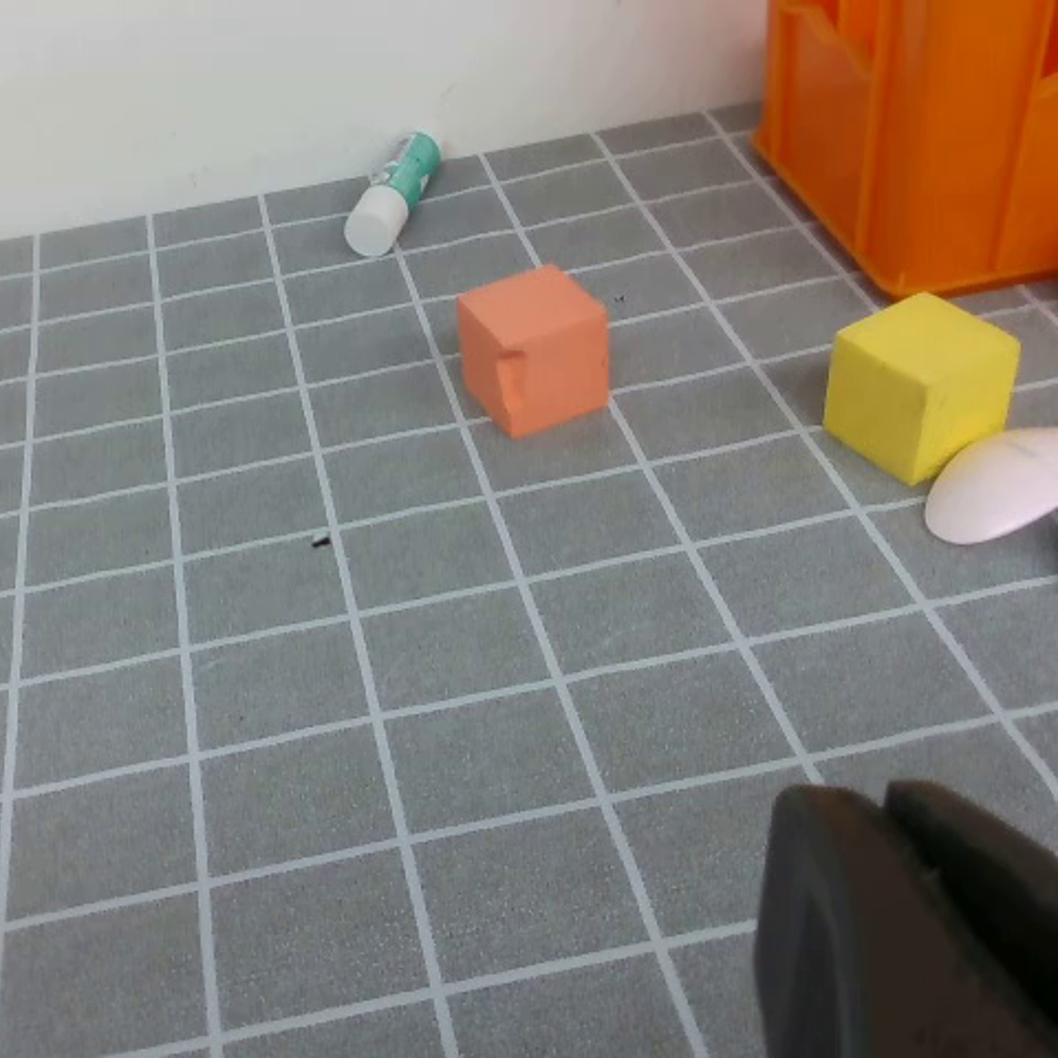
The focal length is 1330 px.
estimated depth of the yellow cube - 36.4 cm.
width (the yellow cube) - 5.1 cm.
